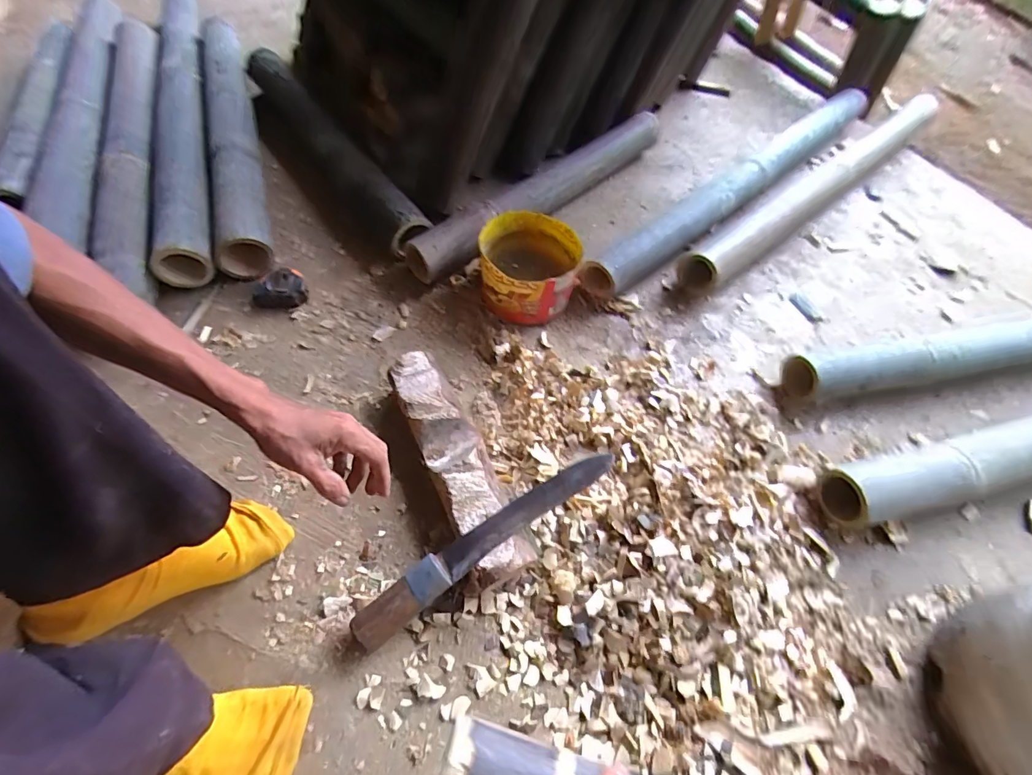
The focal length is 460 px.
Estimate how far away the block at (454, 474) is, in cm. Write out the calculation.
Edges: (420, 350), (504, 583)
Actual size ≈ 31.4 cm
Size in pixels = √((504 − 420)² + (583 − 350)²) = 248 px
Distance = focal length × actual size ÷ size in pixels = 460 × 31.4 ÷ 248 = 58.2 cm
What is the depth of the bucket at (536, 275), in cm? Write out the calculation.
Edges: (529, 211), (529, 326)
Actual size ≈ 18.8 cm
Size in pixels = 326 − 211 = 115 px
Distance = focal length × actual size ÷ size in pixels = 460 × 18.8 ÷ 115 = 75.2 cm
